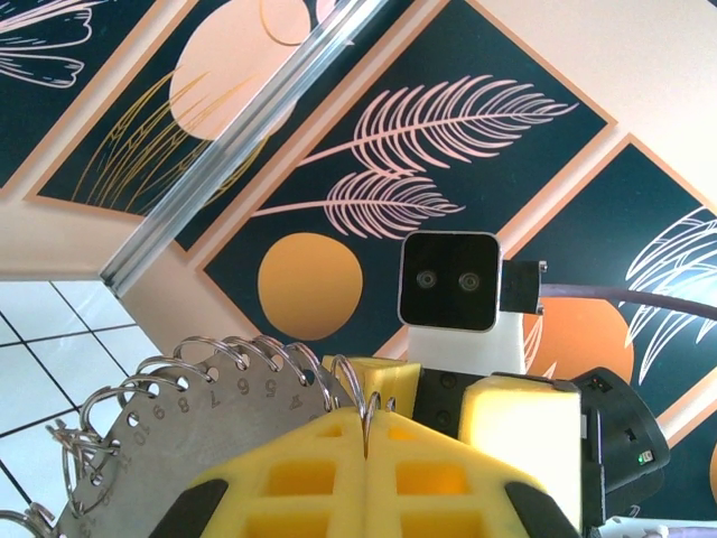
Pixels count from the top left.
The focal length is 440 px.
Prompt: What's the camera's distance to the surface at <608, 416>? Tell me briefly.
Response: 22.0 centimetres or so.

Prompt: What's the camera's distance to the surface at <584, 238>? Tell me briefly.
Response: Its depth is about 65.8 centimetres.

Prompt: I'm checking: the surface at <211, 105> further than 32 centimetres from the camera? (Y/N)
Response: Y

Prompt: What's the spatial distance between the surface at <211, 105> and the surface at <90, 495>? Tell me briefly.
Response: 62.7 centimetres

